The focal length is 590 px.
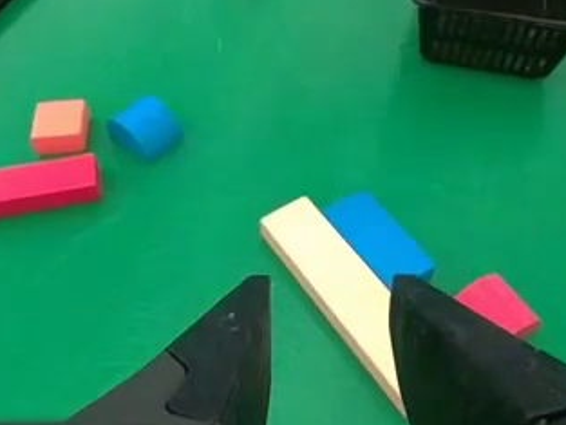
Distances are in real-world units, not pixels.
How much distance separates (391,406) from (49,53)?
0.331 meters

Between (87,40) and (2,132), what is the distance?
0.100 metres

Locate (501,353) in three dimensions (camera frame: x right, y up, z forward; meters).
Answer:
(0.028, -0.018, 0.074)

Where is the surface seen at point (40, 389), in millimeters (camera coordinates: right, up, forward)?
(-112, -82, 268)

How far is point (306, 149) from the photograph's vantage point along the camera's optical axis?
1.171ft

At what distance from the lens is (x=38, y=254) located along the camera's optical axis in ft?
1.027

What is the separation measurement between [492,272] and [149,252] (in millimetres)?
180

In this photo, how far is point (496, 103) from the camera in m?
0.379

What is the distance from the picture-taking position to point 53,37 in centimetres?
42.6

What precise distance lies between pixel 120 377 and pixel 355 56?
0.263 m

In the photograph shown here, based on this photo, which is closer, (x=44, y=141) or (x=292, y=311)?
(x=292, y=311)

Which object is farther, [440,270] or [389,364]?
[440,270]

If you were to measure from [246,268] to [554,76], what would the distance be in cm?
25.1

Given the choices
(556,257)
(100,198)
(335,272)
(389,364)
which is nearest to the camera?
(389,364)

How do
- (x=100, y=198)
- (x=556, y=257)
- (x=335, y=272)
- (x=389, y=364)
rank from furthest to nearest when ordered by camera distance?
1. (x=100, y=198)
2. (x=556, y=257)
3. (x=335, y=272)
4. (x=389, y=364)

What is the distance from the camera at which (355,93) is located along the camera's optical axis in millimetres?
387

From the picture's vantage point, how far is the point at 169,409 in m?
0.060

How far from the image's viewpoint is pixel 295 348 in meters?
0.279

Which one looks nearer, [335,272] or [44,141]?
[335,272]

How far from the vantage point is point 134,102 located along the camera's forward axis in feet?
1.260

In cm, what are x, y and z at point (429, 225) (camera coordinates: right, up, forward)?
(8.0, -0.7, 32.2)

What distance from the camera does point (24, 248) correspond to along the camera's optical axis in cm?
31.5

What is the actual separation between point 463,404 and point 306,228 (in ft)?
0.748
